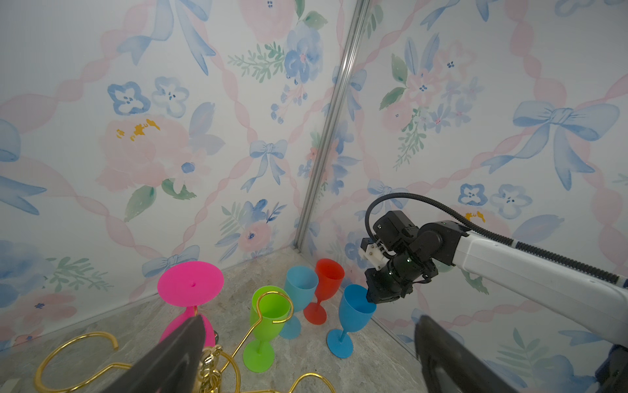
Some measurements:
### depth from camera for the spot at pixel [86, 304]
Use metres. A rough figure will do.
0.50 m

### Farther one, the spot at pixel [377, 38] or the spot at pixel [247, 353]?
the spot at pixel [377, 38]

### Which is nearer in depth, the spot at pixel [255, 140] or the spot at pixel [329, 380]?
the spot at pixel [329, 380]

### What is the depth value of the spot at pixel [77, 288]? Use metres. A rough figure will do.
0.47 m

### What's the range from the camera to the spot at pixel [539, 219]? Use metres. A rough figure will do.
0.49 m

